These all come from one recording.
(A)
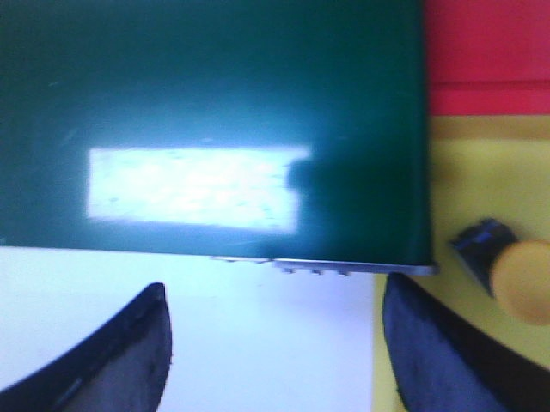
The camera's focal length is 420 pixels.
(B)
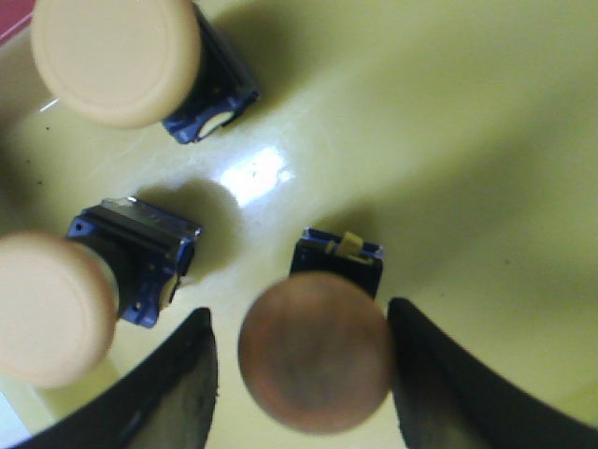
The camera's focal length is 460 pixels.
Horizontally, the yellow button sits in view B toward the left.
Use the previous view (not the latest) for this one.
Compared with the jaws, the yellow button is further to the right in the image.
